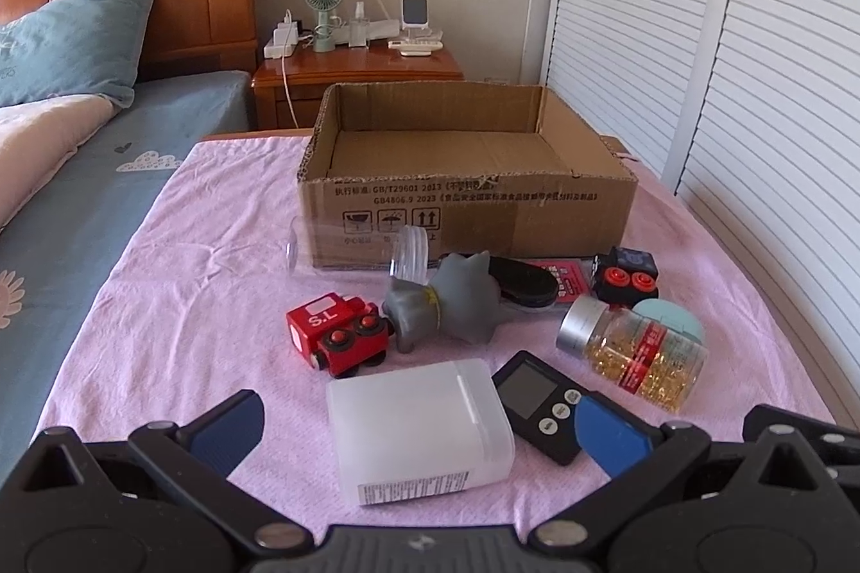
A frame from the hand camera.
Relative to the frosted container at [424, 431], is the wooden nightstand at [314, 72] closer to or farther from the camera?
=> Farther
Left or right: which way does the grey toy animal at [459, 303] travel to reach the wooden nightstand at [314, 72] in this shot?
=> Left
In the camera image, is the wooden nightstand at [314, 72] up or down from the grey toy animal at [459, 303]?
=> Up
